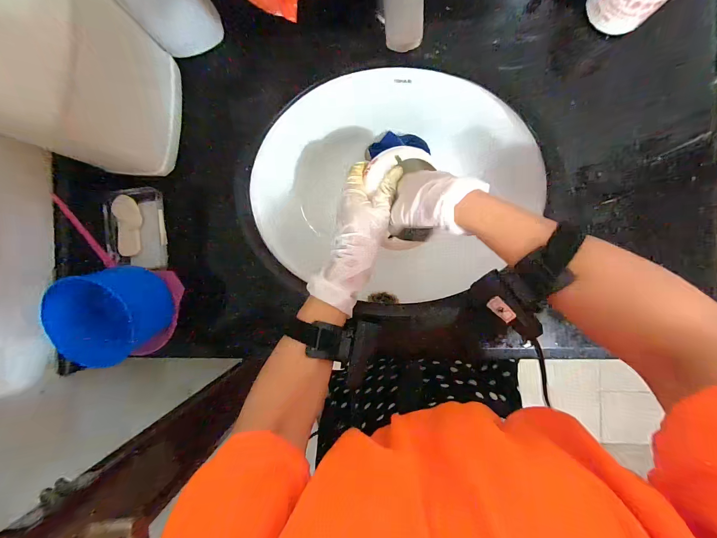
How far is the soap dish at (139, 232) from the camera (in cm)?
41.2
